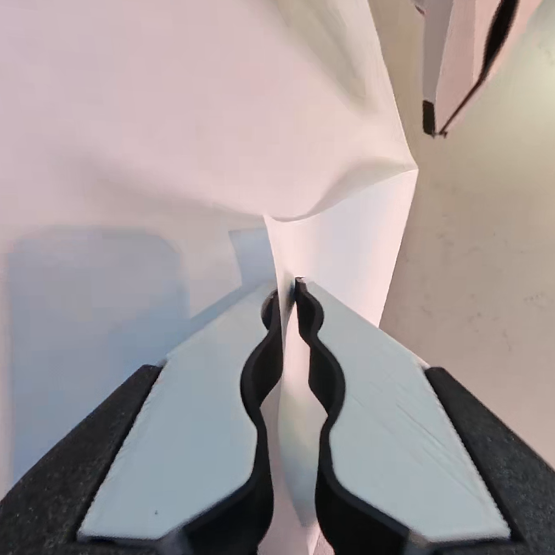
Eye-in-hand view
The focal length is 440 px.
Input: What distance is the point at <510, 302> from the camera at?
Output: The point at <510, 302> appears at a camera distance of 0.218 m.
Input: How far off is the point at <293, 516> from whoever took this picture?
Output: The point at <293, 516> lies at roughly 0.139 m from the camera.
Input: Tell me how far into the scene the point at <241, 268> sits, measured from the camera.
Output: By my estimate, the point at <241, 268> is 0.154 m from the camera.
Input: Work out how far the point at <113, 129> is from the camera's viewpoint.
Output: Measured from the camera, the point at <113, 129> is 0.146 m away.
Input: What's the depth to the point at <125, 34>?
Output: The point at <125, 34> sits 0.157 m from the camera.
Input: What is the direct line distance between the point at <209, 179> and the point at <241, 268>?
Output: The actual distance between the point at <209, 179> and the point at <241, 268> is close to 0.032 m.
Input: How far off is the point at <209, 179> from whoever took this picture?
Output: The distance between the lens and the point at <209, 179> is 0.157 m.
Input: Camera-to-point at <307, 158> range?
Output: The point at <307, 158> appears at a camera distance of 0.180 m.
